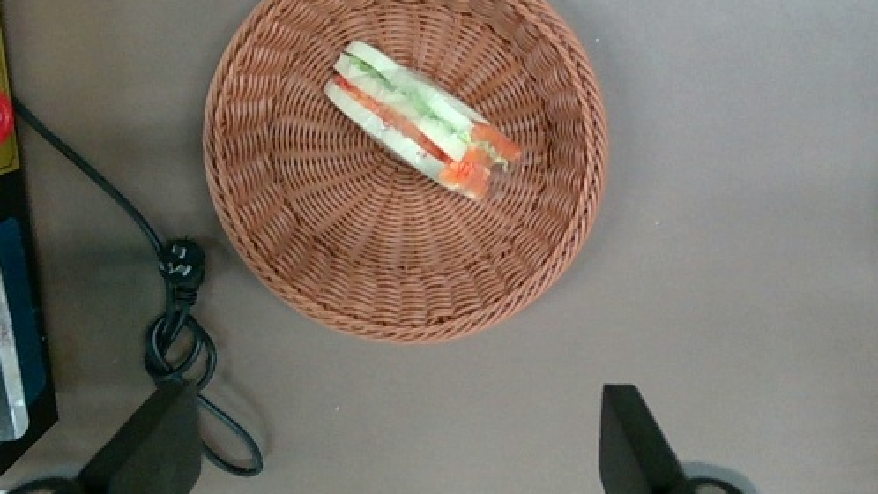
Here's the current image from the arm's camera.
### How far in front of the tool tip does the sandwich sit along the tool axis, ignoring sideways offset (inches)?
11.0 inches

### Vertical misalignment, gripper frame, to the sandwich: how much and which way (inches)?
up 1.6 inches

